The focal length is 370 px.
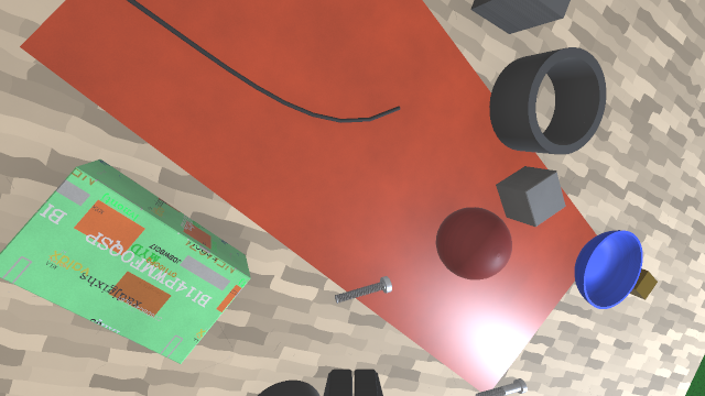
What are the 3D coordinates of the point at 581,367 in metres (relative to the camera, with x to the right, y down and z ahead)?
(0.303, 0.225, 0.485)

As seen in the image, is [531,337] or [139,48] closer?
[139,48]

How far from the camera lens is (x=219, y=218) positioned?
11.36 inches

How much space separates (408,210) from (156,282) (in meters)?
0.214

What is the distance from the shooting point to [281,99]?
28.4 cm

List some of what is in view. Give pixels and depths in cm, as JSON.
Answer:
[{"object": "bowl", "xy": [608, 267], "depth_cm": 45.5}, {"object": "bolt", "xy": [366, 289], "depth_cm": 33.5}, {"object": "ball", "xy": [474, 243], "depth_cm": 30.6}, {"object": "box", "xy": [126, 261], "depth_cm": 22.6}, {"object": "cube", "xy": [531, 195], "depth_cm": 34.2}]

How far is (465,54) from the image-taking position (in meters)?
0.335

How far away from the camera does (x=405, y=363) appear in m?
0.381

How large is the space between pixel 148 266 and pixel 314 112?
0.164m

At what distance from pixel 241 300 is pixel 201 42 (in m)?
0.204

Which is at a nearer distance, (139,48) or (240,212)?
(139,48)

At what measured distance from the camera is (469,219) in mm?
316

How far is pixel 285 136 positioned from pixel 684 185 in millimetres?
531

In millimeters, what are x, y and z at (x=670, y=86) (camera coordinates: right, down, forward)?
(381, -134, 439)

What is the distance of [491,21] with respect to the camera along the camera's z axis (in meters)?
0.336

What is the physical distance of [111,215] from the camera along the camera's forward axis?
218mm

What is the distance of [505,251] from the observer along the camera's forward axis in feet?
1.017
